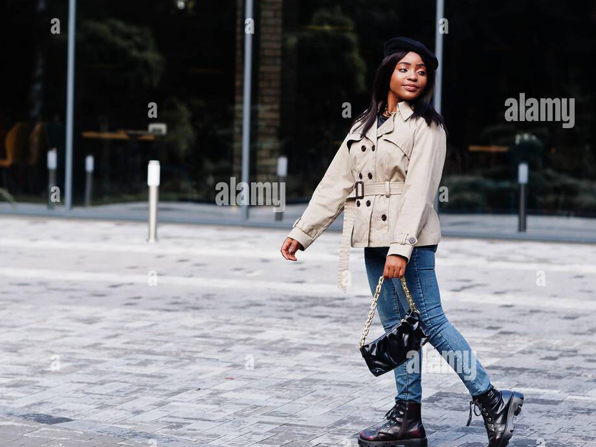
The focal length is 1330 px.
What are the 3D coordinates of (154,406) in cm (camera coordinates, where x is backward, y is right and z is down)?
(-688, -74, 95)

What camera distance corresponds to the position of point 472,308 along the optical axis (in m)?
10.6

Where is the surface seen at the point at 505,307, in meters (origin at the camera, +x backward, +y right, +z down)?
(-10.72, 1.66, 0.68)

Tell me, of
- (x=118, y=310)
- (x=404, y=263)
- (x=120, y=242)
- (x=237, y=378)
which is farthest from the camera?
(x=120, y=242)

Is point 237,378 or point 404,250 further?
point 237,378

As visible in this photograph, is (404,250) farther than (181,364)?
No

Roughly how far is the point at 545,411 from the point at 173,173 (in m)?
11.4

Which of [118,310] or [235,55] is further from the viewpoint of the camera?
[235,55]

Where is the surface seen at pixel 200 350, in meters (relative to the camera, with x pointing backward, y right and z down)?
(-8.54, -0.63, 0.82)

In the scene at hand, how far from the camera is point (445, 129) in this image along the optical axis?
19.9ft

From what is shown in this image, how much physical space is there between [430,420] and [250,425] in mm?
913

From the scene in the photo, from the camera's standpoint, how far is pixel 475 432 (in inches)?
253

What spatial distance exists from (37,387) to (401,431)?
7.60ft

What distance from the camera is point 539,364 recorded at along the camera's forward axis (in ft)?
27.1

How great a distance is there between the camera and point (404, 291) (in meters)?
5.96

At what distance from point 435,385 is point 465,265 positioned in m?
6.16

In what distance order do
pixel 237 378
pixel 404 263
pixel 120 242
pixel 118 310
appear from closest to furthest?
pixel 404 263 → pixel 237 378 → pixel 118 310 → pixel 120 242

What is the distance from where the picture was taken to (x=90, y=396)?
7.10 m

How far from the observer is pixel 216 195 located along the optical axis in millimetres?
17692

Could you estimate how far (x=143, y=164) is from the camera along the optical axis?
18.0 meters

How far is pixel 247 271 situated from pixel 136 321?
3275 mm

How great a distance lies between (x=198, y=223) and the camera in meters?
17.7

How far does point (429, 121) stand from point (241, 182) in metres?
11.7
